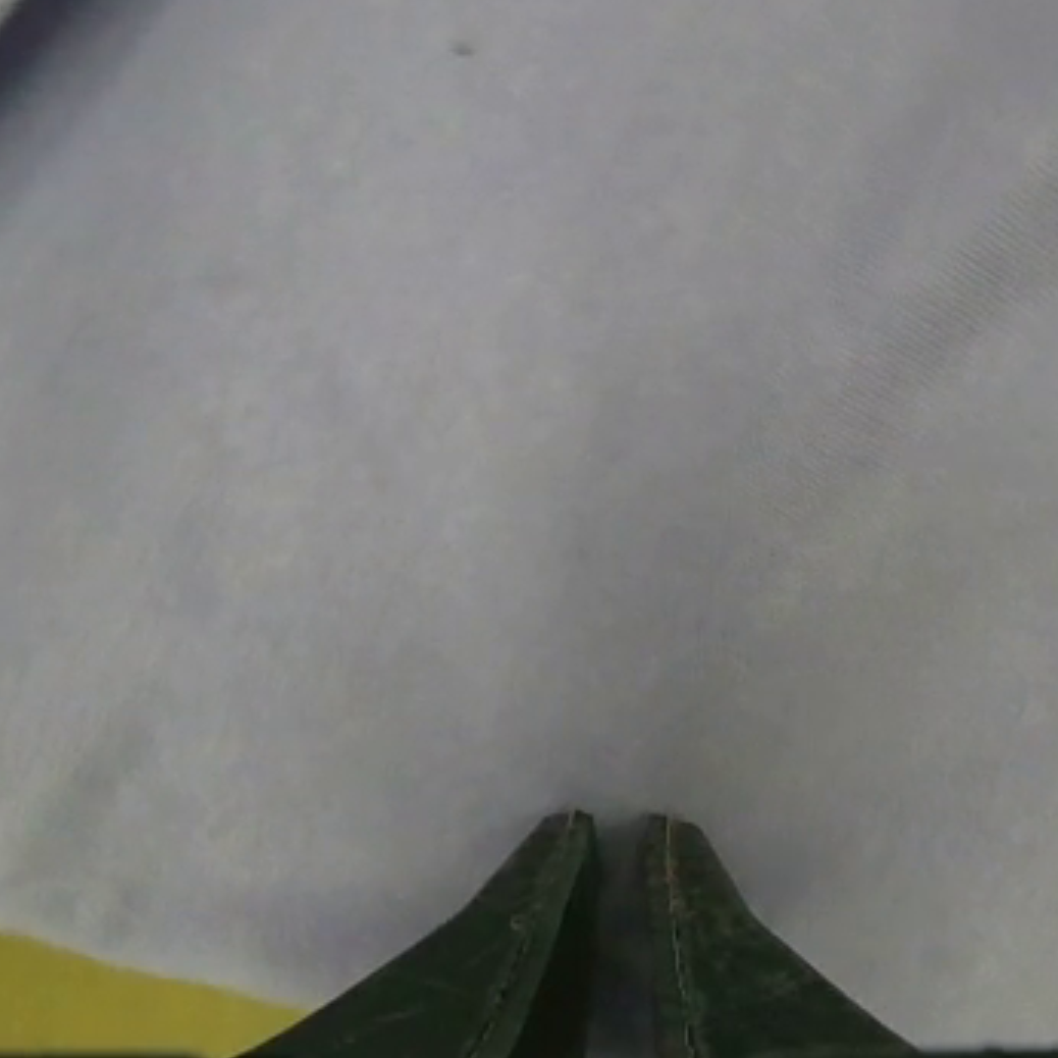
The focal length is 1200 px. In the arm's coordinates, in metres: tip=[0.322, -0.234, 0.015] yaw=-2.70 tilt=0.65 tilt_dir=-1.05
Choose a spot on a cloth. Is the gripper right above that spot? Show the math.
Cloth: at (915, 423)
Going straight down, the gripper lands at: (622, 837)
Offset right in the image ≈ 0.035 m
Offset up in the image ≈ 0.050 m
Image right, in the arm's axes = (cos(yaw), sin(yaw)) = (cos(-2.70), sin(-2.70)) = (-0.904, -0.427)
Image up, in the arm's axes = (-sin(yaw), cos(yaw)) = (0.427, -0.904)
Move = offset right · image right + offset up · image up = 0.035 · (-0.904, -0.427) + 0.050 · (0.427, -0.904) = (-0.010, -0.060) m
Goal = tip + move = (0.322, -0.234) + (-0.010, -0.060) = (0.312, -0.294) m
Length of the move = √((-0.010)² + (-0.060)²) = 0.061 m
Lined up (within 0.02 m)? 0.061 ≥ 0.02, so no
